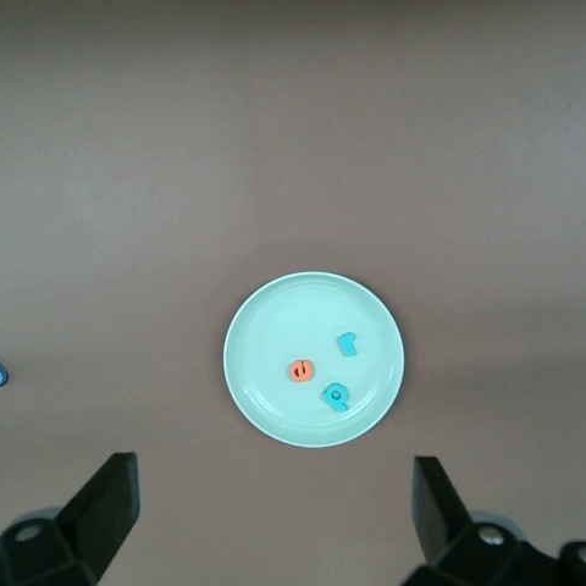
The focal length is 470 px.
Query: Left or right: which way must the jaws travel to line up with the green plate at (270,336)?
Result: Should be left.
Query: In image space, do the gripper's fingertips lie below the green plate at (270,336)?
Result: Yes.
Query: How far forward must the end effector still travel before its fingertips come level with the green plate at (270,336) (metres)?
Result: Looks like 0.376 m.
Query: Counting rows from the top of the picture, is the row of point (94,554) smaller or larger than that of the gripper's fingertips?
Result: The row number is larger for point (94,554).
